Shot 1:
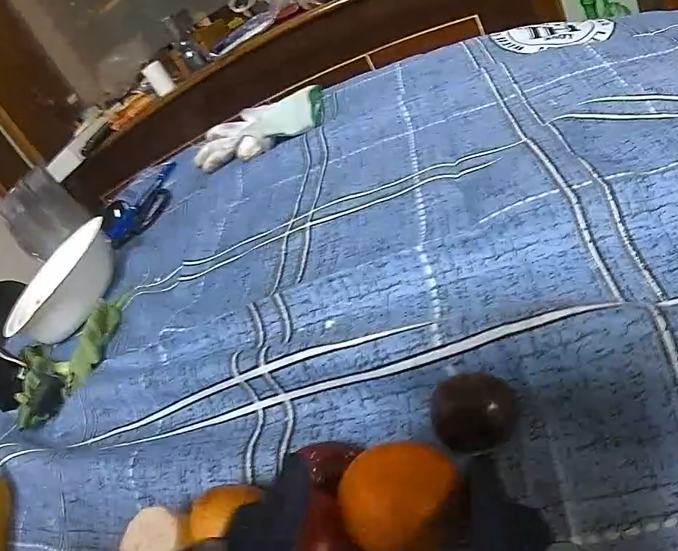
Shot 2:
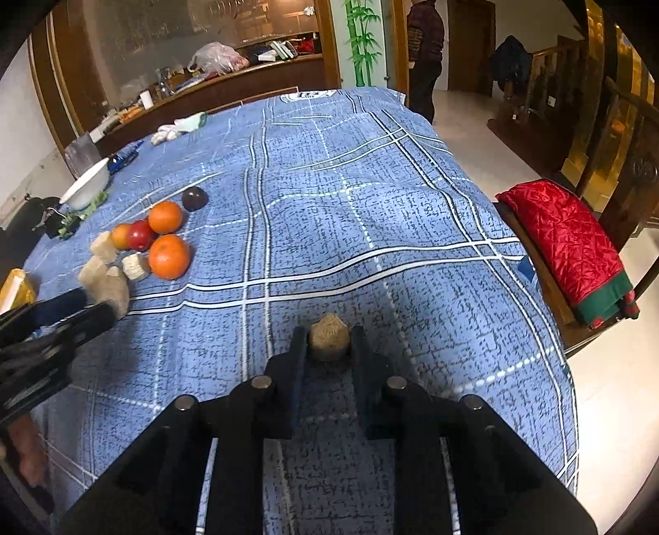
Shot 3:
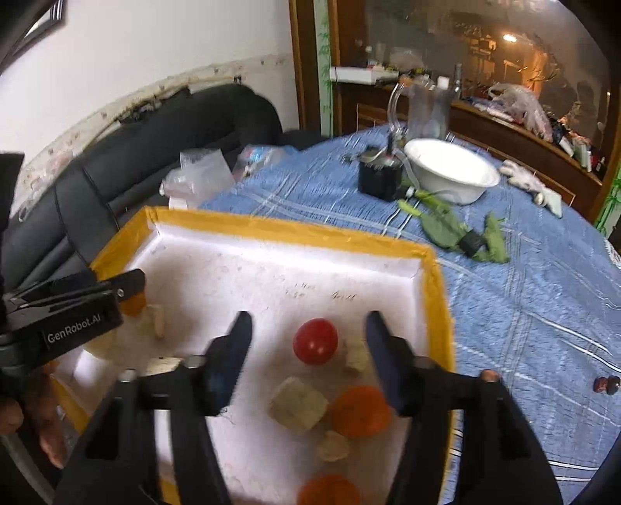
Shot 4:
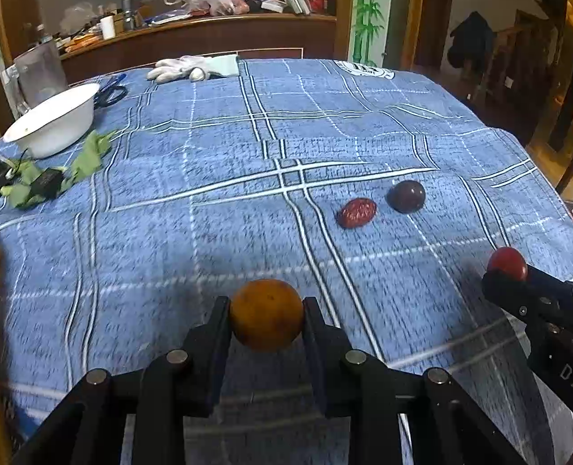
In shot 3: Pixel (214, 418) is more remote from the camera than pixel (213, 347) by 4.9 centimetres.
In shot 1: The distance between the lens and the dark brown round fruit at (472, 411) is 12.1 centimetres.
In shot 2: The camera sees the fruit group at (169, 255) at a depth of 16.2 centimetres.
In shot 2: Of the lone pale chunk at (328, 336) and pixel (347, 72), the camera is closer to the lone pale chunk at (328, 336).
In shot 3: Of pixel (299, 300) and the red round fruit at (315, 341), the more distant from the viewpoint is pixel (299, 300).
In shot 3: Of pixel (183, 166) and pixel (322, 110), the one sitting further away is pixel (322, 110).
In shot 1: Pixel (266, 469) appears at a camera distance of 15.9 centimetres.
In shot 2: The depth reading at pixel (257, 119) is 38.9 centimetres.
